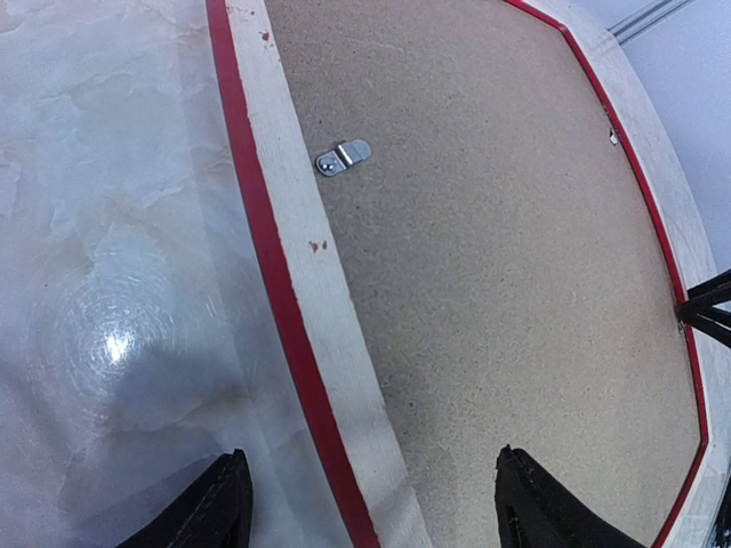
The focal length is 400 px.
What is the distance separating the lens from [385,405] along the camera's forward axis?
4.55 inches

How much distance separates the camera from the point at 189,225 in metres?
0.108

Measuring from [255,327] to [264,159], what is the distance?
1.95 inches

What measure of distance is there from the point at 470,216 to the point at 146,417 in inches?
5.23

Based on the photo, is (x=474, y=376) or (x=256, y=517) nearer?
(x=256, y=517)

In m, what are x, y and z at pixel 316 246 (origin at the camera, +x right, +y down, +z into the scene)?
(-0.014, -0.008, 0.112)

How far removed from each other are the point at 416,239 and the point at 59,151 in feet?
0.395

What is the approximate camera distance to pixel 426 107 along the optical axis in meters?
0.164

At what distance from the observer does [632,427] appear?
0.189 meters

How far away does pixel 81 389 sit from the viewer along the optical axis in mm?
82

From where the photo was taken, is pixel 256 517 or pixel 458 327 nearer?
pixel 256 517

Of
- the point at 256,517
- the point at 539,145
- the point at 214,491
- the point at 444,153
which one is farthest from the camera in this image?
the point at 539,145

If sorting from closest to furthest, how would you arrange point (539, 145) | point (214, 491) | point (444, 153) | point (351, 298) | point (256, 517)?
point (214, 491) < point (256, 517) < point (351, 298) < point (444, 153) < point (539, 145)

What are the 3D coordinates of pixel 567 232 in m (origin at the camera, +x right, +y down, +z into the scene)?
(0.106, -0.022, 0.194)

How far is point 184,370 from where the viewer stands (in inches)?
3.83

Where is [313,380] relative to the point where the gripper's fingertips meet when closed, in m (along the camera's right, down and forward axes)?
(-0.016, -0.022, 0.012)

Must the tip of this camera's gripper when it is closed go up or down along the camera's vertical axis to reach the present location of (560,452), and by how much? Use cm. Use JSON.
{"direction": "down", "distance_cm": 2.7}

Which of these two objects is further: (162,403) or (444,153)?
(444,153)

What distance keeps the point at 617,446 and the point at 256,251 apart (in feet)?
0.674

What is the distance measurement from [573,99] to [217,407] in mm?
305

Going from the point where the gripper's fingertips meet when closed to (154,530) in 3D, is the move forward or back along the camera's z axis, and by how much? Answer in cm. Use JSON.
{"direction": "back", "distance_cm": 3.7}

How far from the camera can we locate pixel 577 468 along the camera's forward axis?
0.155 metres

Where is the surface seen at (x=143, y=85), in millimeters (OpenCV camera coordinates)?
(-74, -63, 110)

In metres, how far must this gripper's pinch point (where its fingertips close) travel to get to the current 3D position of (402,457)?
0.017

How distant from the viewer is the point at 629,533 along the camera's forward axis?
6.71 inches

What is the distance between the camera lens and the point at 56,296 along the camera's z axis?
84 mm

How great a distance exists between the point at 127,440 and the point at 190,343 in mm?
32
